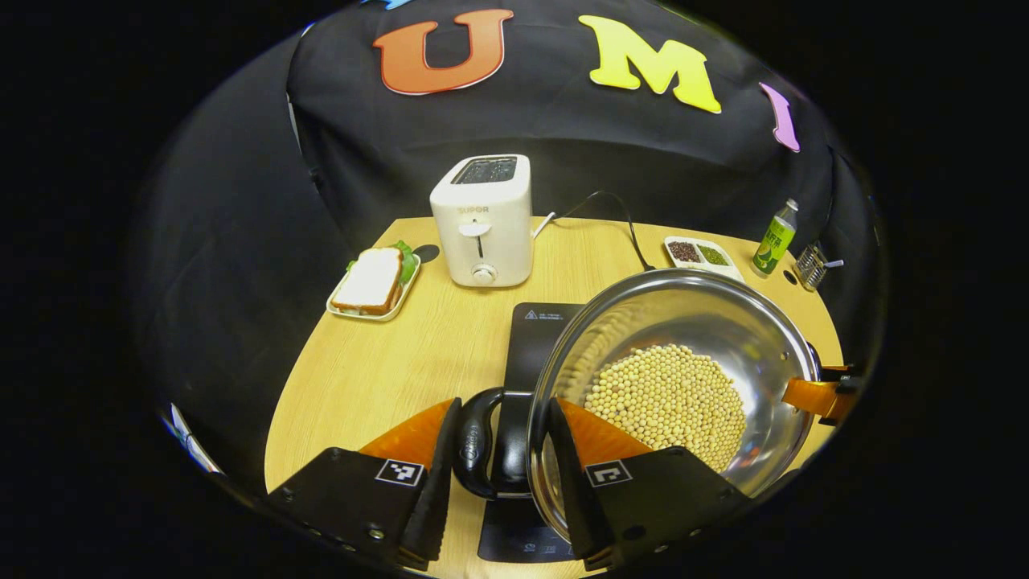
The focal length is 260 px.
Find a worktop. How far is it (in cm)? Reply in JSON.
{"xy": [386, 362], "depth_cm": 27.4}
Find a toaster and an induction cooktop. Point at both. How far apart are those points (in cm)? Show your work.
Toaster: at (482, 221), depth ≈ 27.3 cm
Induction cooktop: at (526, 338), depth ≈ 25.0 cm
Offset in the image plane ≈ 14.8 cm
Depth offset = 27.3 - 25.0 = 2.3 cm
Straight-line distance = √(offset in the image plane² + depth offset²) = √(14.8² + 2.3²) = 15.0 cm
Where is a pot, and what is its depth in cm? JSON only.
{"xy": [683, 378], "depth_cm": 18.3}
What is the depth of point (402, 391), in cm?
24.7
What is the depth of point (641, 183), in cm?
47.4
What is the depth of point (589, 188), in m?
0.500
